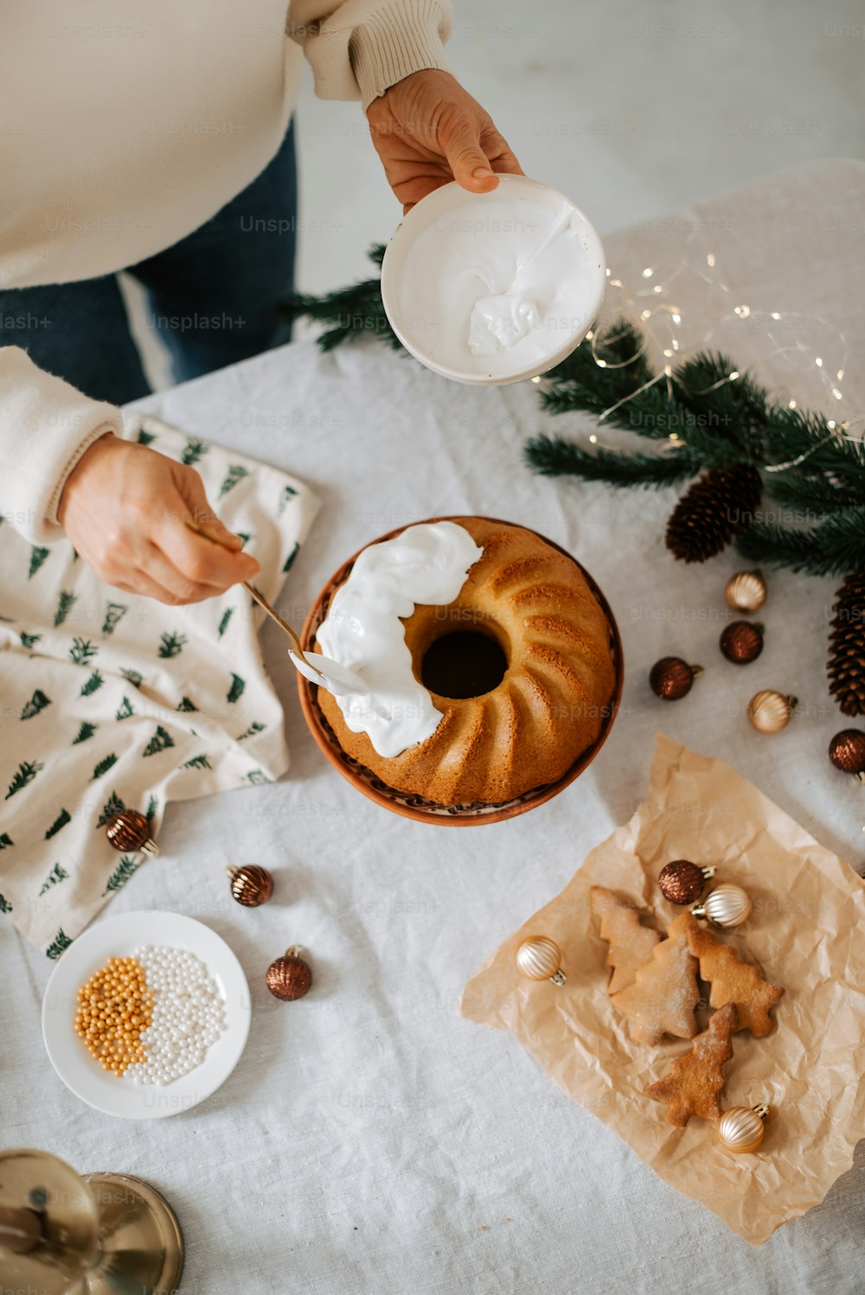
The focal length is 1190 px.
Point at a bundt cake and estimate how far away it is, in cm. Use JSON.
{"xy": [466, 662], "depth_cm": 90.6}
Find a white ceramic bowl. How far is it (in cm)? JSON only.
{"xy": [452, 213], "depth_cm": 85.0}
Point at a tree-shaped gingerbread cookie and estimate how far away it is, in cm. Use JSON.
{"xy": [663, 990], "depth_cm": 85.5}
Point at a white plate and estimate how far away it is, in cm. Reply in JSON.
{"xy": [124, 946], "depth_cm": 90.5}
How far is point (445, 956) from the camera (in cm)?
91.1
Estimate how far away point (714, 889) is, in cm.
88.6
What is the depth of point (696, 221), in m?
1.081
